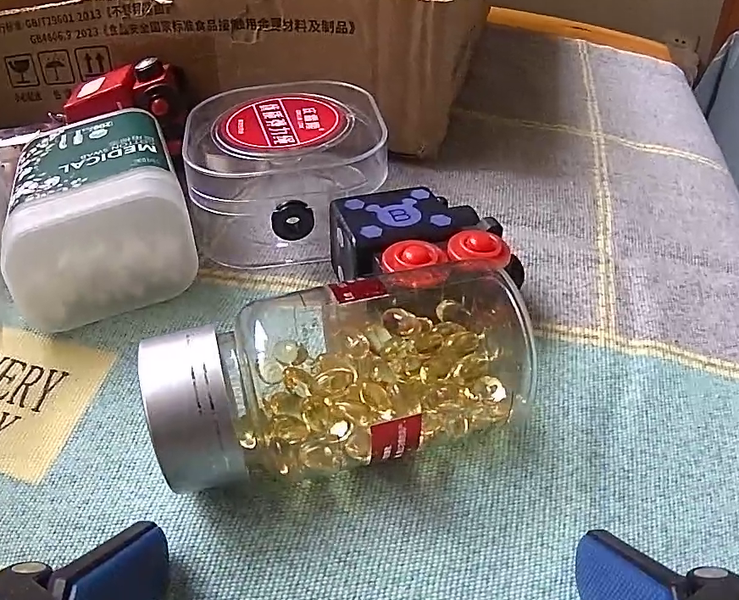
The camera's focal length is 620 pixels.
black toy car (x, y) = (x=413, y=230)
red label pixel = (x=285, y=125)
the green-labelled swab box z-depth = 18.0 cm
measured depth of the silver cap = 13.3 cm
